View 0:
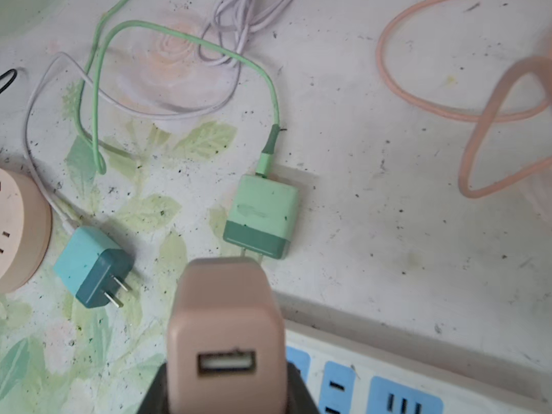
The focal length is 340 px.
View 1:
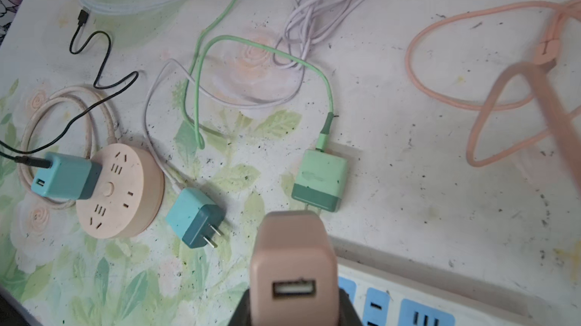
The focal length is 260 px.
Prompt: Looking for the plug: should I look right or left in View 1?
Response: left

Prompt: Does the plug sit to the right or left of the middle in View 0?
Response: left

